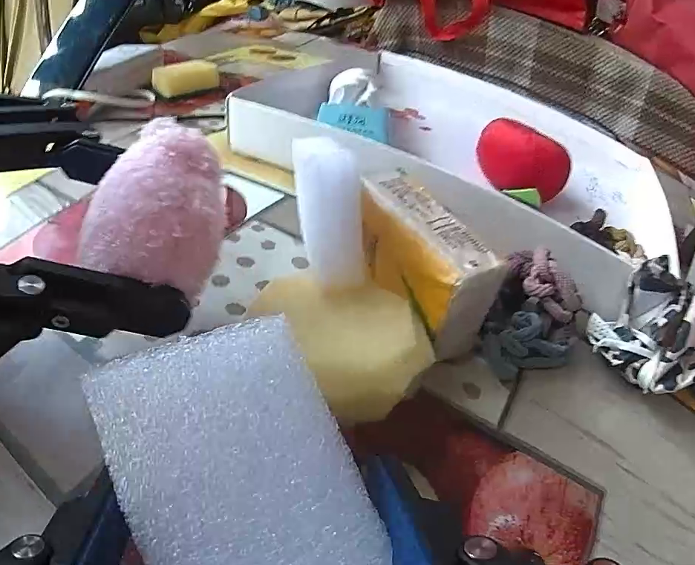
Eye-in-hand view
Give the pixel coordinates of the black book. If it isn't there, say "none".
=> none
What's the distance to the surface at [480, 211] from the camera position in centimeters? Roughly is fine.
=> 24 cm
Can the camera see the white foam block right now? (yes/no)
=> yes
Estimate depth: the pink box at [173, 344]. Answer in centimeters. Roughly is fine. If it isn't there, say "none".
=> none
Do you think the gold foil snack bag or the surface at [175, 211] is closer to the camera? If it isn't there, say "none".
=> none
From where the camera sits, does the surface at [258, 34] lie nearer than the yellow box? (yes/no)
If it isn't there, say "none".
=> no
Does the camera see the surface at [629, 157] from a shorter distance than the black-and-white cloth? (yes/no)
If it isn't there, say "none".
=> no
